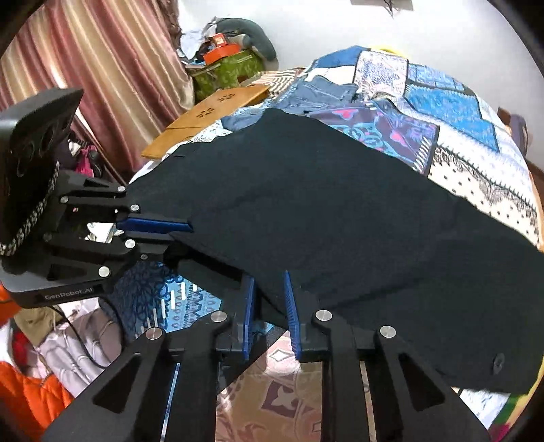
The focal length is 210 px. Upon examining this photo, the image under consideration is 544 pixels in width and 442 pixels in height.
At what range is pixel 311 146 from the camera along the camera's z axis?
0.693ft

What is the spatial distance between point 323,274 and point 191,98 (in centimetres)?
182.3

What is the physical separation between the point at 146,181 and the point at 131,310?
26.0 cm

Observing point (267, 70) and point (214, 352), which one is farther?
point (267, 70)

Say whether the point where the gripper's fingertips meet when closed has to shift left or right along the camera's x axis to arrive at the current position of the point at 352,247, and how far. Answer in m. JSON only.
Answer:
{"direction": "right", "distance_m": 0.057}

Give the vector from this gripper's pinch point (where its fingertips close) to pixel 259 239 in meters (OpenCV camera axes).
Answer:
(-0.006, -0.027, 0.020)

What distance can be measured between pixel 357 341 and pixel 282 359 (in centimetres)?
4.9

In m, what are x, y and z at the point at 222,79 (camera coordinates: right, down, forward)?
(-0.331, -1.098, 1.274)

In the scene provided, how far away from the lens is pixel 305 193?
0.568ft

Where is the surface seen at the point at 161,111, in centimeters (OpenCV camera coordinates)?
(-82.9, -90.3, 132.4)

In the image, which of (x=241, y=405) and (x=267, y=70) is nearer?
(x=241, y=405)

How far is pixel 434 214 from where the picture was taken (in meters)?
0.139

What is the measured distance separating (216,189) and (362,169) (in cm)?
14.2

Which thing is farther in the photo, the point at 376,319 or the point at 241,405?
the point at 376,319

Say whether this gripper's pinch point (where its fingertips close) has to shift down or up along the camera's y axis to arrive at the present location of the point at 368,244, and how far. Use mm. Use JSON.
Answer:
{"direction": "up", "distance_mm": 23}

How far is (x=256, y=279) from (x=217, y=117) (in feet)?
2.215

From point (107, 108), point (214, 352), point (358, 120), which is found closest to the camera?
point (214, 352)

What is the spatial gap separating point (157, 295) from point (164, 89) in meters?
1.768

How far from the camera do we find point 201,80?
52.57 inches

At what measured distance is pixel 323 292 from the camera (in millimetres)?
118

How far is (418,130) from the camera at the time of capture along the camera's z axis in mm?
240

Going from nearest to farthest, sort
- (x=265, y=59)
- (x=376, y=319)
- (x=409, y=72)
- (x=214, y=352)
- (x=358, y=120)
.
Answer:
(x=214, y=352) → (x=376, y=319) → (x=358, y=120) → (x=409, y=72) → (x=265, y=59)

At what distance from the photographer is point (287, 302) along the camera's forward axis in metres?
0.091

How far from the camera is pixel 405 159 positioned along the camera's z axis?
218 millimetres

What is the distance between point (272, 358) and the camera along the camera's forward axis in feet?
0.315

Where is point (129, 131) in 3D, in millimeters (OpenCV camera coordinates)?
(-1012, -693, 1187)

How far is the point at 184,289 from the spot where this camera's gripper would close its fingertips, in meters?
0.058
